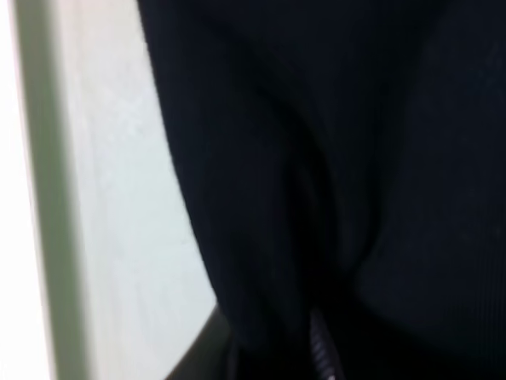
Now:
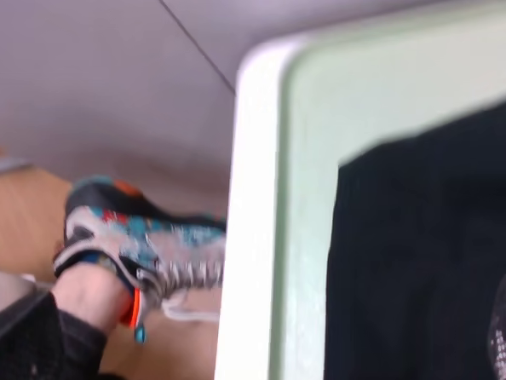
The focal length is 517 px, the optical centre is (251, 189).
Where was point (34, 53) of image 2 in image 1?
out of view
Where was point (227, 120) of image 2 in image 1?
out of view
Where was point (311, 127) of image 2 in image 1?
out of view
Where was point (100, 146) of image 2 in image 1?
out of view
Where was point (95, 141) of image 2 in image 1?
out of view
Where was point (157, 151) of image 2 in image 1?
out of view
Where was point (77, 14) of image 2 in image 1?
out of view
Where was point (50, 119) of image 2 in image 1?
out of view
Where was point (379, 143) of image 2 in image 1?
out of view
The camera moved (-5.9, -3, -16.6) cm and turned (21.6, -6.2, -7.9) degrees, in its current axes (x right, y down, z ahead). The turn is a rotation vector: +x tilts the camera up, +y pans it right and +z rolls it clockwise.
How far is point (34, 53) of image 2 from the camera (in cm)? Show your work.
Match in image 1: out of view, so can't triangulate
Depth by eye ≈ 48.3 cm
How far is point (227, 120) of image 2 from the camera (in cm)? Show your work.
Match in image 1: out of view, so can't triangulate
Depth by eye ≈ 57.2 cm
